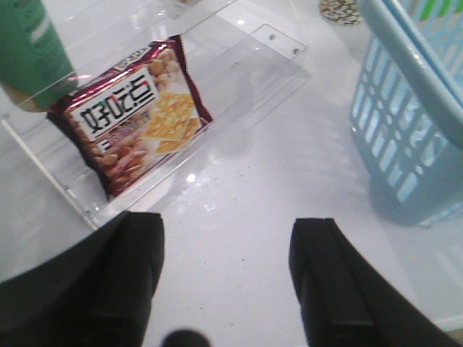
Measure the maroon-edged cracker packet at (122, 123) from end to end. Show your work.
Actual span: about 13.9 cm
Opposite edges: (80, 153), (190, 78)
Span in pixels = sqrt((190 - 80)^2 + (153 - 78)^2) = 133 px
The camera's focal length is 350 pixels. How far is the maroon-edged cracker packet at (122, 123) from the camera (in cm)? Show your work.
Distance from the camera = focal length * actual span / span in pixels = 350 * 13.9 / 133 = 36.6 cm
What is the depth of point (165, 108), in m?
0.376
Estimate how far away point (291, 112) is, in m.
0.467
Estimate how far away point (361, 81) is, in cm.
38.1
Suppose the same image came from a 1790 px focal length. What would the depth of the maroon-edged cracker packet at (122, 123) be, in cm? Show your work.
Distance from the camera = focal length * actual span / span in pixels = 1790 * 13.9 / 133 = 187.1 cm
